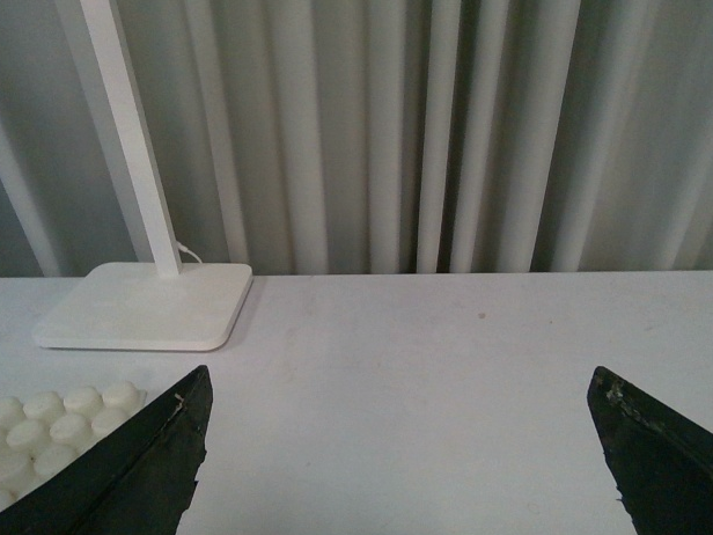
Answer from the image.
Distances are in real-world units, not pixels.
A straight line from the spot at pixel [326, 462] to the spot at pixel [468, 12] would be 17.9 in long.
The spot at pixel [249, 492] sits 12.9 in from the camera.
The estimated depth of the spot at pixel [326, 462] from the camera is 13.7 in.
